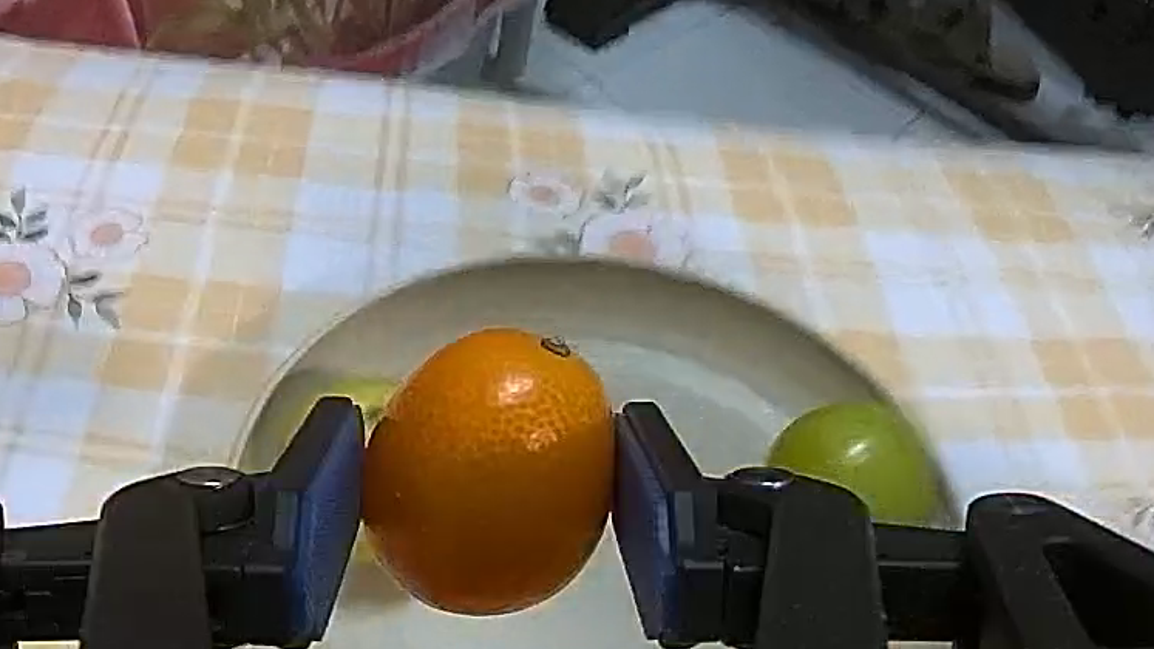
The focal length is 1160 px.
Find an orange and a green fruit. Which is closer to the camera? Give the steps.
Orange: pixel (492, 456), depth ≈ 13.9 cm
Green fruit: pixel (861, 448), depth ≈ 28.2 cm
Compare the depths: 13.9 < 28.2
Closer to the camera: orange
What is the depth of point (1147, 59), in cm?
114.9
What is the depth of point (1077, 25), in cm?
120.5
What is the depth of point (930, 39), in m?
1.463
